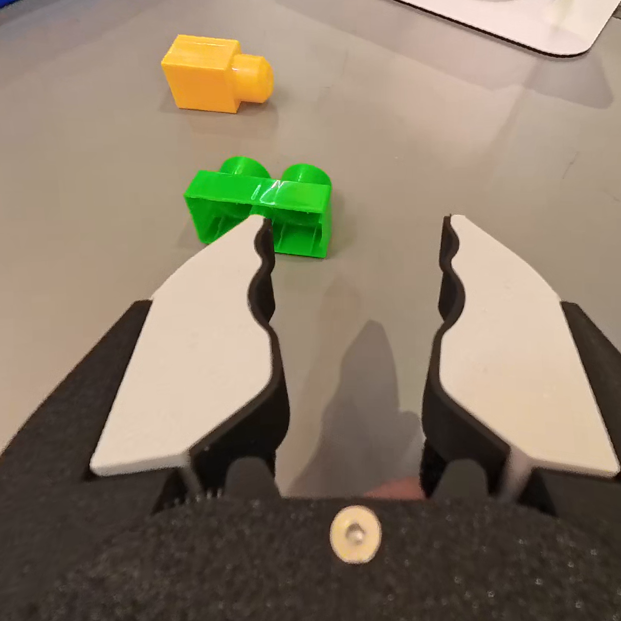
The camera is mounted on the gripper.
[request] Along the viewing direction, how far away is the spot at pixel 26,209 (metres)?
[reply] Depth: 0.229 m.
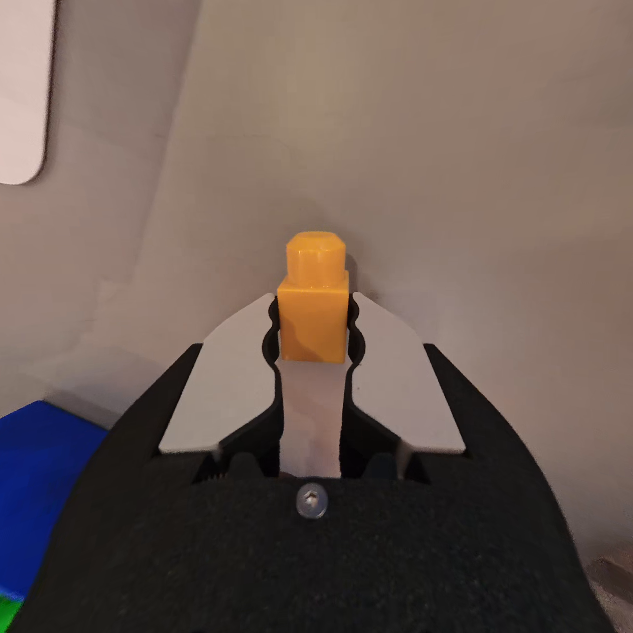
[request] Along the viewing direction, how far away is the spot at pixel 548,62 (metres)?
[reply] Depth: 0.116 m.
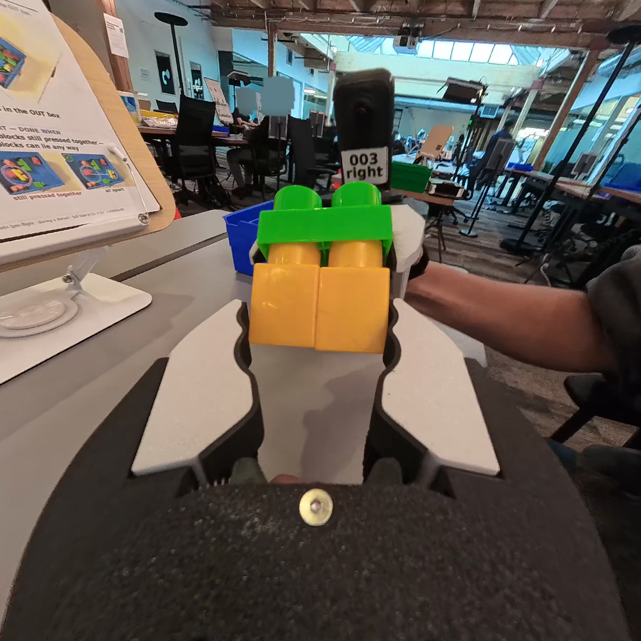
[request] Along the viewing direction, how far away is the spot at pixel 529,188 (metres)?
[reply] Depth: 4.320 m.
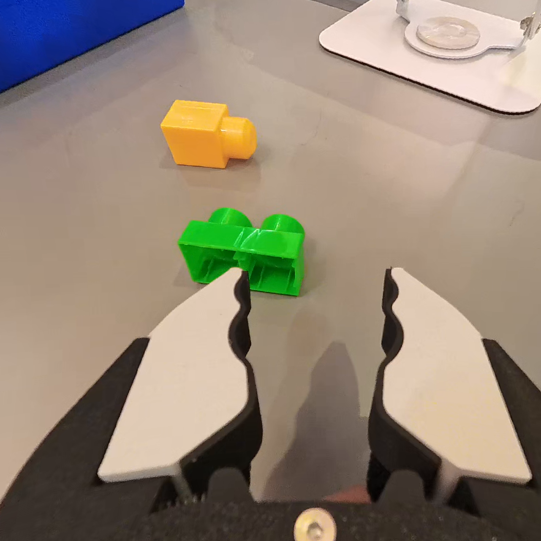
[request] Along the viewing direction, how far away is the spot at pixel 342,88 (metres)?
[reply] Depth: 0.316 m.
